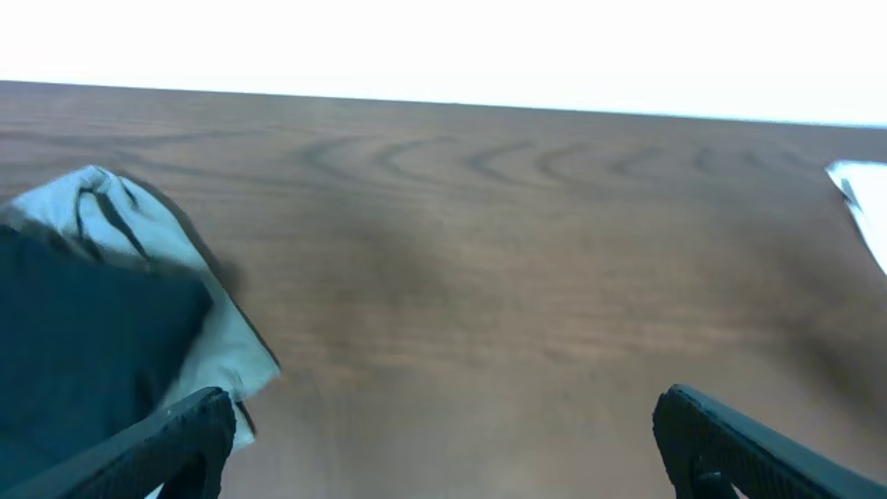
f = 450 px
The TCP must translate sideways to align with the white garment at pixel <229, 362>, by 18.2 centimetres left.
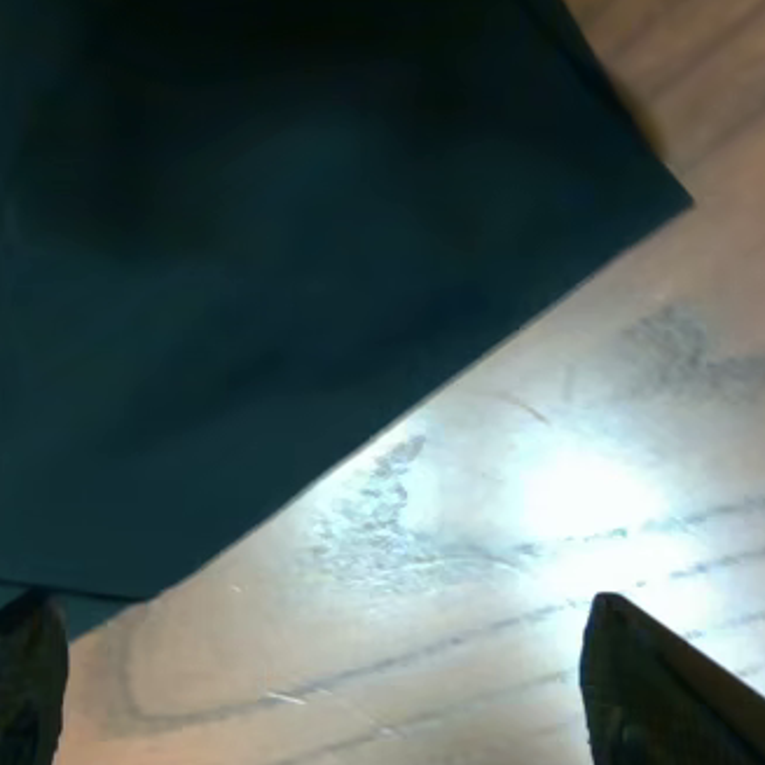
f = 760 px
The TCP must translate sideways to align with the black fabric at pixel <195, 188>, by 2.5 centimetres left.
